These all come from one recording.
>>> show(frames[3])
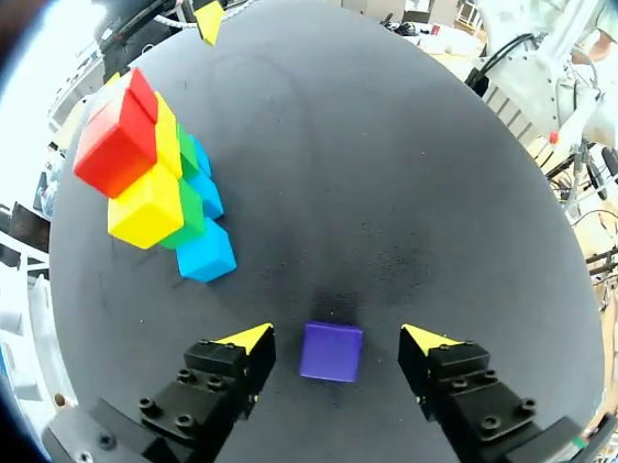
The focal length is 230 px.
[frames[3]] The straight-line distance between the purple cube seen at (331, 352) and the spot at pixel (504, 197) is 20.3 centimetres.
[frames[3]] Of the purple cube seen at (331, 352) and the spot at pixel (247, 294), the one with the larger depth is the spot at pixel (247, 294).
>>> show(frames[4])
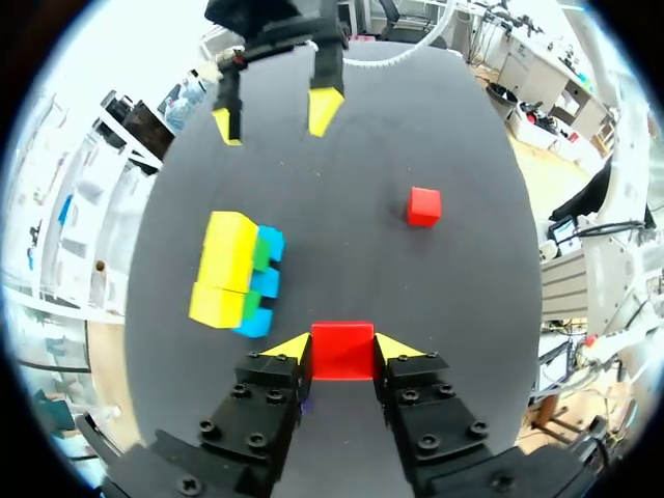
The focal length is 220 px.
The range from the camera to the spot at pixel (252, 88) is 35.3 centimetres.
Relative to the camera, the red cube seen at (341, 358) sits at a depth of 10.3 centimetres.
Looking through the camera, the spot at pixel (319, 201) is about 25.2 centimetres away.
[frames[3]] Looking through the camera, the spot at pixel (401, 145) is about 18.1 centimetres away.
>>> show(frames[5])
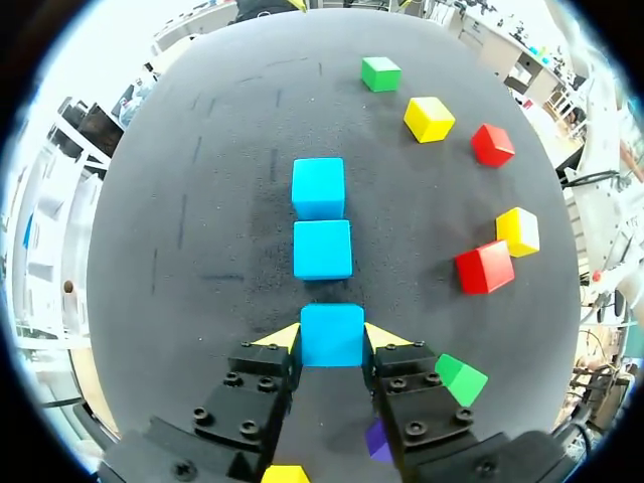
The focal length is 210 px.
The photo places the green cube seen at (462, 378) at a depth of 9.2 centimetres.
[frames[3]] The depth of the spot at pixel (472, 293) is 13.6 centimetres.
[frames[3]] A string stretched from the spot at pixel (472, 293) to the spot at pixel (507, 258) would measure 5.1 centimetres.
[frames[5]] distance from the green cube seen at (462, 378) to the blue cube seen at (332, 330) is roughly 8.9 centimetres
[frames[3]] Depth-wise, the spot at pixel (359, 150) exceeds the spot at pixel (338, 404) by 6.0 centimetres.
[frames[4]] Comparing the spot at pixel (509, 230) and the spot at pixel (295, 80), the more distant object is the spot at pixel (295, 80).
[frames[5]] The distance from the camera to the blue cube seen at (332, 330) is 9.6 centimetres.
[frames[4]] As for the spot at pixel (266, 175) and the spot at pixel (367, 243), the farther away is the spot at pixel (266, 175).
